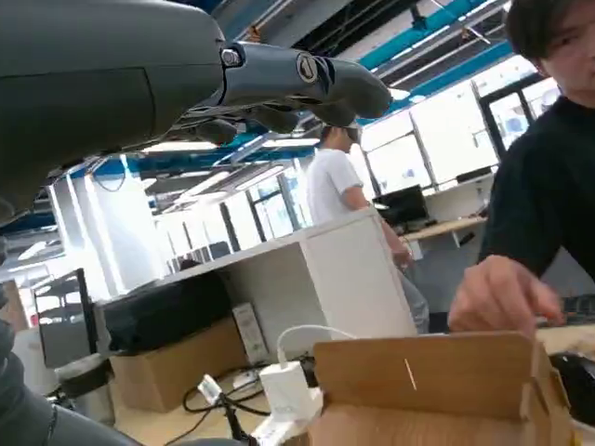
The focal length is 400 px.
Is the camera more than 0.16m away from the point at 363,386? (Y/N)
Y.
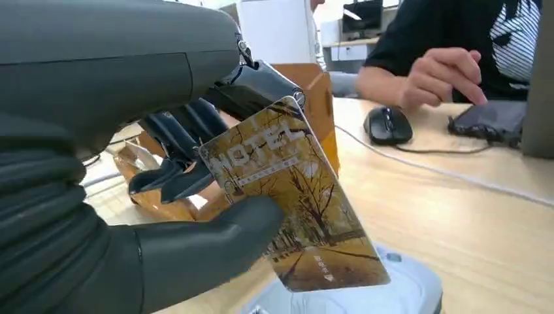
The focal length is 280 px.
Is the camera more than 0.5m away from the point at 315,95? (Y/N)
N.
